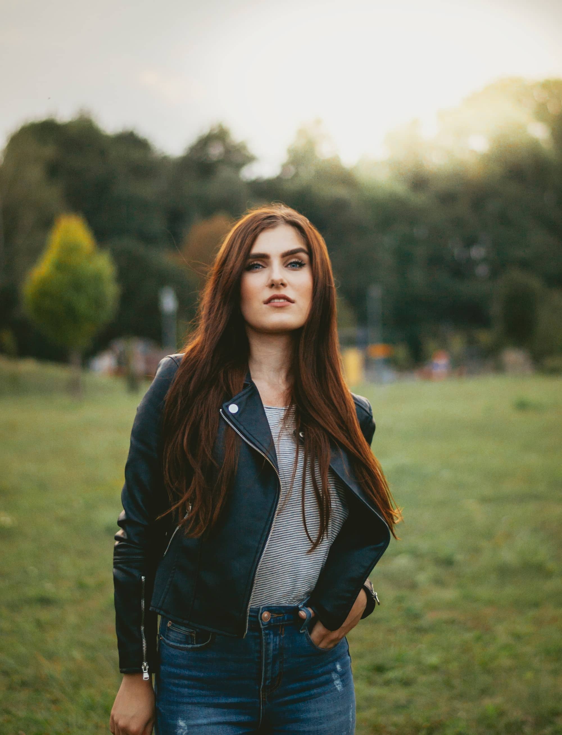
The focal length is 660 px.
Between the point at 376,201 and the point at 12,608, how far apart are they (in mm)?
51063

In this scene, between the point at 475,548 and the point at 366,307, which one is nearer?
the point at 475,548

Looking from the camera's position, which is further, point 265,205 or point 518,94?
point 518,94

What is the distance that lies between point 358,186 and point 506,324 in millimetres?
21875

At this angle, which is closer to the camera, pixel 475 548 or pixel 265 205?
pixel 265 205

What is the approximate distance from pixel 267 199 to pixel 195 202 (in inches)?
195

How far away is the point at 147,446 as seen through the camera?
186cm

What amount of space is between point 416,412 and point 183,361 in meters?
16.4

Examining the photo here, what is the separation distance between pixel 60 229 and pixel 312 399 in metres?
24.7

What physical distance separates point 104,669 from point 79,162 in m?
39.9

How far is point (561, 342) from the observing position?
1291 inches

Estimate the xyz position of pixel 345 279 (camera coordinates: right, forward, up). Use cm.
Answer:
(494, 5103, 680)

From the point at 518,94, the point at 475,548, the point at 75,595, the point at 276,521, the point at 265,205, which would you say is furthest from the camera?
the point at 518,94

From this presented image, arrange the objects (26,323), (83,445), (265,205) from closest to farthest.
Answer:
(265,205) → (83,445) → (26,323)

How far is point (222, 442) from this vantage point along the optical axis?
6.11 ft

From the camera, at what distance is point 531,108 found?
46.8 metres

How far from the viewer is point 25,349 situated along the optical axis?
33.4 metres

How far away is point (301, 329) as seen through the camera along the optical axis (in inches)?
84.4

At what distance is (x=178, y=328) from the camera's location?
34125mm

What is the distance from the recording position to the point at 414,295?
171 feet

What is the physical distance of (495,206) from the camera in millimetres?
50750

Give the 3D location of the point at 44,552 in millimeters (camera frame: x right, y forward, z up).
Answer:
(-2266, 6344, -1768)

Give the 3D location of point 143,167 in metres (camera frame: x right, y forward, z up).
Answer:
(-9.01, 43.50, 13.10)
